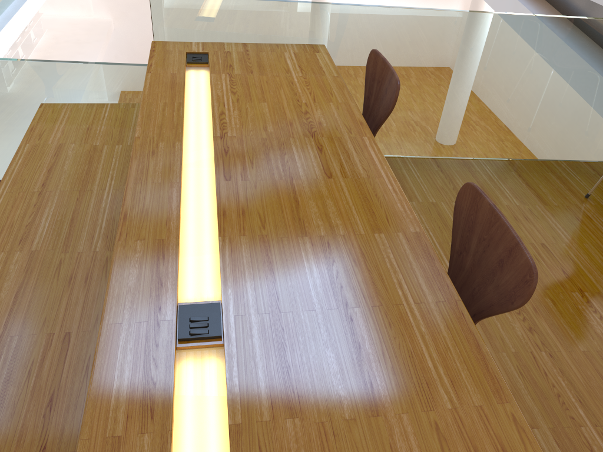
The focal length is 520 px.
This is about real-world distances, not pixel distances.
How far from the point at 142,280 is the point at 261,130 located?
741 mm

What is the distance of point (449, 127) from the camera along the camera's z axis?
8.96ft

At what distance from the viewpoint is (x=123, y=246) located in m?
1.20

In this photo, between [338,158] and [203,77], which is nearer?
[338,158]

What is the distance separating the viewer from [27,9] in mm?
6280

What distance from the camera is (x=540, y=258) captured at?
2236 millimetres

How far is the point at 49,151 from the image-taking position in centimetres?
207

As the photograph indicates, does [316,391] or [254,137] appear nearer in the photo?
[316,391]

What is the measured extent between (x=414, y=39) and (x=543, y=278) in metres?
1.21

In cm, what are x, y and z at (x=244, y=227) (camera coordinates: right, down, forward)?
(-14, 0, 129)

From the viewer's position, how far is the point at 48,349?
1.34 meters

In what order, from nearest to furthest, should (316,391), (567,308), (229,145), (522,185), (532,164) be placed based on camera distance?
(316,391), (229,145), (567,308), (522,185), (532,164)

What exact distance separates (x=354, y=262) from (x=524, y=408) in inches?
34.3

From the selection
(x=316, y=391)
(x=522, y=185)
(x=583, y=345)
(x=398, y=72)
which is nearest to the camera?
(x=316, y=391)

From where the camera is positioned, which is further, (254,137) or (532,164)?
(532,164)

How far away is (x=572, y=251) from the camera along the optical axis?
2296mm

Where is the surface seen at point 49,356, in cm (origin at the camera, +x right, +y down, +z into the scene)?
(-64, 33, 132)

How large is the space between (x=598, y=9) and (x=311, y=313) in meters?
4.21

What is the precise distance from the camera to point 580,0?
167 inches

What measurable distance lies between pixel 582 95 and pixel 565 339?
1425 mm

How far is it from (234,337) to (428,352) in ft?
1.25

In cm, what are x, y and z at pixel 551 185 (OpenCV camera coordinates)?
(130, -21, 272)

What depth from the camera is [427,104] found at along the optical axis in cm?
264
